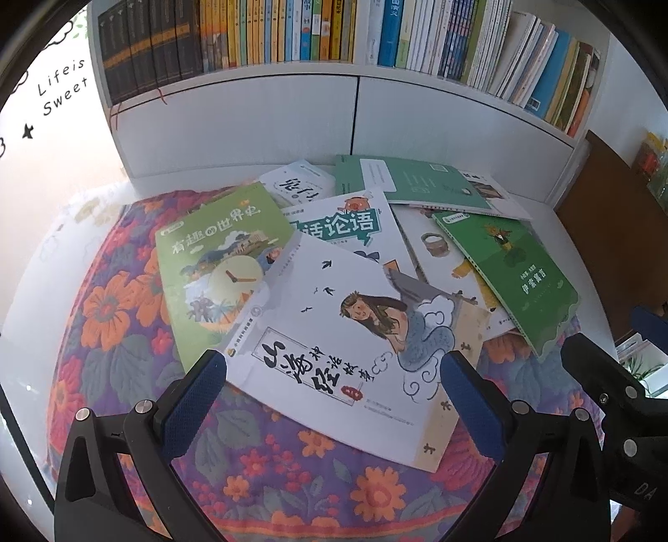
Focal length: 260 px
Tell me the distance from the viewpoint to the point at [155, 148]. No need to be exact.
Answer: 37 cm.
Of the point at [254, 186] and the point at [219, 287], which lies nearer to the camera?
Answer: The point at [219, 287].
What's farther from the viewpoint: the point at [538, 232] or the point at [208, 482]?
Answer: The point at [538, 232].
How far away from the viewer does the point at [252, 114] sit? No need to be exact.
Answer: 35 cm.
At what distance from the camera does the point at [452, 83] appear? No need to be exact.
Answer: 29 cm.
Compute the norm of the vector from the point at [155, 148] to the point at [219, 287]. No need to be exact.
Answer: 38 cm.
